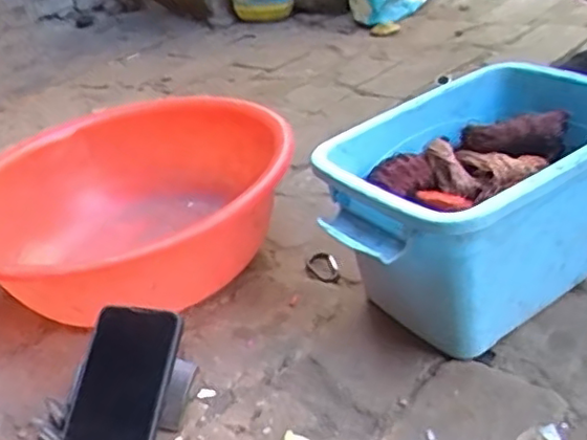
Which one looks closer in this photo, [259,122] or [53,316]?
[53,316]

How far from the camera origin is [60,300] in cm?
63.2

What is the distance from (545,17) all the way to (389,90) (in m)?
0.351

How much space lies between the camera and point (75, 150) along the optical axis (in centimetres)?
84.1

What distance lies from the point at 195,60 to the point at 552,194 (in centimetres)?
103.1

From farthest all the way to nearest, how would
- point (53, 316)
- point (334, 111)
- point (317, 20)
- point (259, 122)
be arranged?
point (317, 20)
point (334, 111)
point (259, 122)
point (53, 316)

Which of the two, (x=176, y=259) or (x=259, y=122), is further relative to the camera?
(x=259, y=122)

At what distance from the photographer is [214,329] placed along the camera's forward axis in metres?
0.663

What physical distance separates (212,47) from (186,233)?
920 millimetres

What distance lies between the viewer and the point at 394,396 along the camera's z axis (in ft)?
1.776

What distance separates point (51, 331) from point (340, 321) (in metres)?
0.297

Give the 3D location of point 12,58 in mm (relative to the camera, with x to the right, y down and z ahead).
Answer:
(-640, -369, 1582)

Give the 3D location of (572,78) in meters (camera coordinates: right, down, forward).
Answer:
(0.243, -0.124, 0.579)

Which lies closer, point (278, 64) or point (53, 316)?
point (53, 316)

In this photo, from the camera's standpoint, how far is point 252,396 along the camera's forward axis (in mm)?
587

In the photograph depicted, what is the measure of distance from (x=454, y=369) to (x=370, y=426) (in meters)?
0.086

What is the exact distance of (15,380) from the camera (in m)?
0.652

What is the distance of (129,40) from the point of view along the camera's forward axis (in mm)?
1562

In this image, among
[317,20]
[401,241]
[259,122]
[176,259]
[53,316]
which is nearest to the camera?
[401,241]

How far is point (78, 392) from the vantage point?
542 mm

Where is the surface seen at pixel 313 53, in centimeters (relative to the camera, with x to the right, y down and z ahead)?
(4.0, -32.1, 131.1)

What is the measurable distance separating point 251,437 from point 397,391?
12.3cm

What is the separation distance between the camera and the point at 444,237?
1.539 ft
